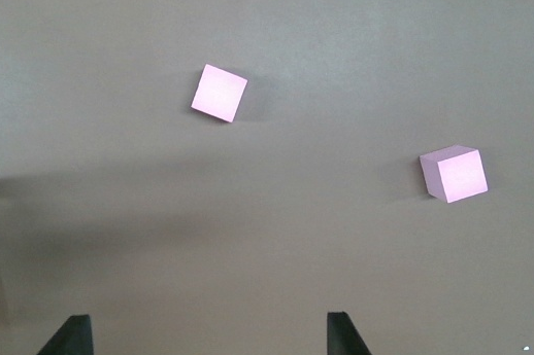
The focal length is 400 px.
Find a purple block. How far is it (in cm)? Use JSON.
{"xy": [454, 172], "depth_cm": 55.1}
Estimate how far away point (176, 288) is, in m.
0.646
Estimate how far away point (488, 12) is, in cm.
57.0
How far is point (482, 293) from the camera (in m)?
0.645
